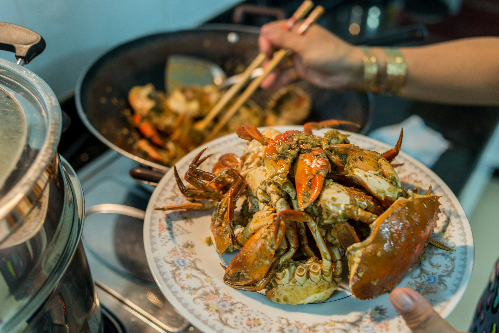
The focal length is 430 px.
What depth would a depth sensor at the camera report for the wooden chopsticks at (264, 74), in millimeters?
539 millimeters
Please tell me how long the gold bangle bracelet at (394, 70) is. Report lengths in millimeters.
57 millimeters
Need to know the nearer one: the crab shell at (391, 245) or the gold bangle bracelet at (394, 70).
the crab shell
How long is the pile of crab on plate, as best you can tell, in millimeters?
226 millimeters
